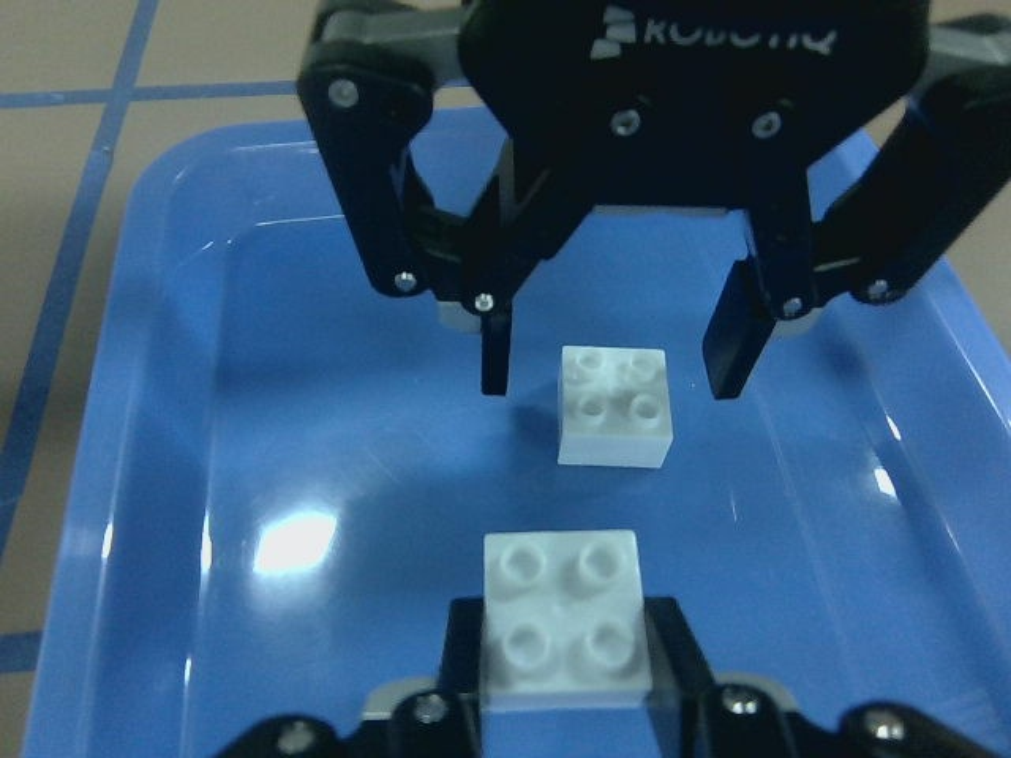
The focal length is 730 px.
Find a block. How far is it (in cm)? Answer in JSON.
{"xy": [612, 387], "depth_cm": 22.0}
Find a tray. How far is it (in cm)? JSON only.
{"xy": [296, 472], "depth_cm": 22.7}
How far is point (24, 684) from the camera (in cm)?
19.3
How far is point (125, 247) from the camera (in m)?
0.237
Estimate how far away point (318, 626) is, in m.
0.202
